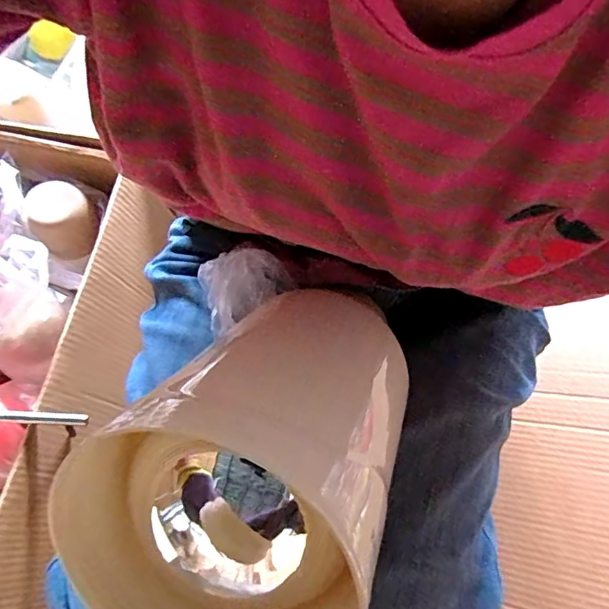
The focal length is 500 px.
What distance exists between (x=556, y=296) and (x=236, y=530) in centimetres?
24.4

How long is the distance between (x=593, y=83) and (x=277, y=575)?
0.789ft

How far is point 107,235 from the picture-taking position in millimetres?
606

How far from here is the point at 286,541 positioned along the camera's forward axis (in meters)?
0.222

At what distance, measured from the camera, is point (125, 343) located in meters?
0.626

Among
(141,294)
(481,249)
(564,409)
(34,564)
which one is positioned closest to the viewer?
(481,249)

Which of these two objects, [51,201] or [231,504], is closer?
[231,504]

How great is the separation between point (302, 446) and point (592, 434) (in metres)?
0.491

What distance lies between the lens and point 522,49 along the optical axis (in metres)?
0.175

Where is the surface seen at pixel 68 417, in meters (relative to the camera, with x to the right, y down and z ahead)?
(-0.244, 0.117, 0.519)

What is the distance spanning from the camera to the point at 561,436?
0.586m

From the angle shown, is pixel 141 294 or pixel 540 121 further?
pixel 141 294

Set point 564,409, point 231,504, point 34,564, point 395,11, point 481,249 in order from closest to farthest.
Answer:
point 395,11 → point 231,504 → point 481,249 → point 34,564 → point 564,409

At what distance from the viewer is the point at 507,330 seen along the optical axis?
0.418m

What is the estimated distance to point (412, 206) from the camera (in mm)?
238

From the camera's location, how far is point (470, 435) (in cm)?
36.4

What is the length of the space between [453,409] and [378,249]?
16.5cm

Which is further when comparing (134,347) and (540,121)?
(134,347)

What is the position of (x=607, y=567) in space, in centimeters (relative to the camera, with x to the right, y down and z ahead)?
(31.8, 27.6, 50.2)

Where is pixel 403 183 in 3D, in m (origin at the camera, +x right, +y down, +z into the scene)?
(0.046, -0.055, 0.229)

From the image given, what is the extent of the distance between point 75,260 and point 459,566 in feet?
1.872

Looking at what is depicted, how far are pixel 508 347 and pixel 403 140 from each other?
0.260 meters

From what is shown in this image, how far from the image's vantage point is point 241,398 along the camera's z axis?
248 millimetres
